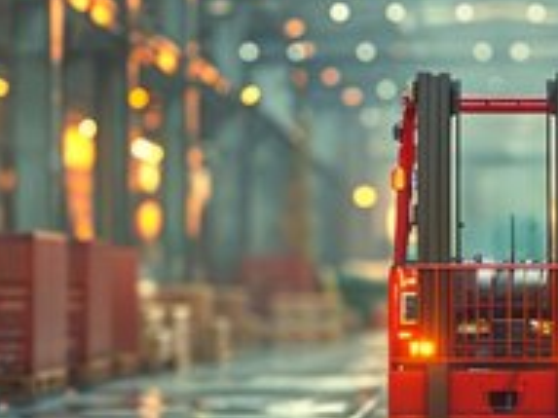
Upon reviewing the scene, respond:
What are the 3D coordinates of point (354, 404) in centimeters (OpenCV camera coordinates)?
(99, 255, 3003)

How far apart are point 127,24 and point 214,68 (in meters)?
14.4

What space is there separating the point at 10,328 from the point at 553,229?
14662mm

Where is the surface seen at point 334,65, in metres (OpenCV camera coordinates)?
(1.83, -4.70, 75.95)

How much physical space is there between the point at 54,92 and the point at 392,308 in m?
21.4

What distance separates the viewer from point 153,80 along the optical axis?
57344mm

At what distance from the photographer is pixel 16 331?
110 feet

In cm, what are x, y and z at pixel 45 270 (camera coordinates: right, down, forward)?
(-344, 91, 3452)

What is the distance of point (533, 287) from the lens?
785 inches

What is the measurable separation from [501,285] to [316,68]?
60.4 meters

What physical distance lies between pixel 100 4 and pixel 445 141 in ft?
84.8

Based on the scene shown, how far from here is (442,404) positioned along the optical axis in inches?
781

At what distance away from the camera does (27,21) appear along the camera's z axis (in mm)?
40466

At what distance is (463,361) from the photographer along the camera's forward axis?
1993 centimetres

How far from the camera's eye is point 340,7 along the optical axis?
6984cm

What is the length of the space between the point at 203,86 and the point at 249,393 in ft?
85.8

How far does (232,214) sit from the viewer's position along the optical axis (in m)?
72.2

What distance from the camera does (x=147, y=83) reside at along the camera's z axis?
57.5m
